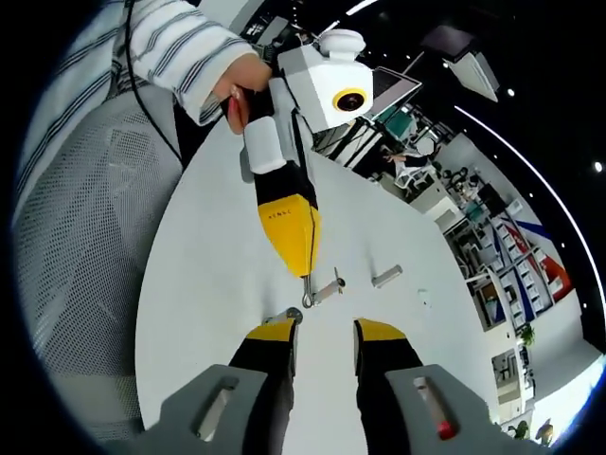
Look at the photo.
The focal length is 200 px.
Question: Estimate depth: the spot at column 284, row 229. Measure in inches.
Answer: Approximately 4.3 inches

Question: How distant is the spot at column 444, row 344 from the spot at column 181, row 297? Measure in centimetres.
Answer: Approximately 60.4 centimetres

